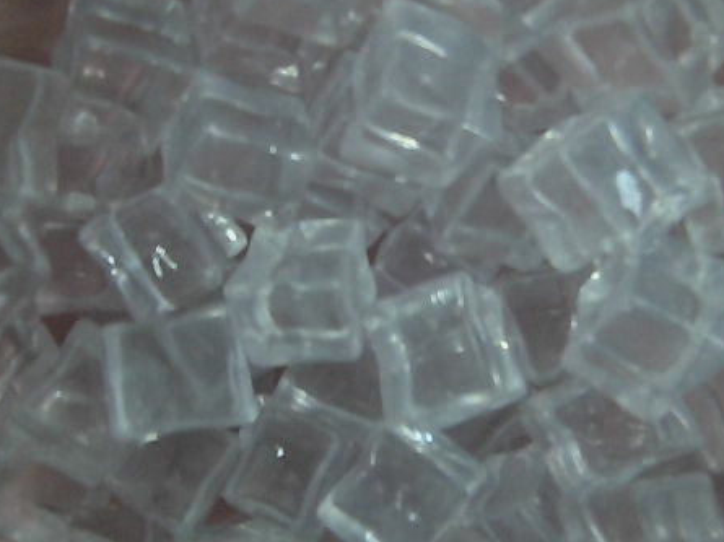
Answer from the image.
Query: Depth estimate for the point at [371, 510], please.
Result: roughly 14.8 centimetres
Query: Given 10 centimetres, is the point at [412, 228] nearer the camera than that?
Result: nope
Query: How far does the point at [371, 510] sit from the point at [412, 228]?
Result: roughly 5.5 centimetres
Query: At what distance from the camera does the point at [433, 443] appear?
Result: roughly 14.8 centimetres
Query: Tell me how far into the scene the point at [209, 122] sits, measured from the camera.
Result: roughly 14.2 centimetres
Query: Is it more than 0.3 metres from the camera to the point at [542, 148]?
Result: nope
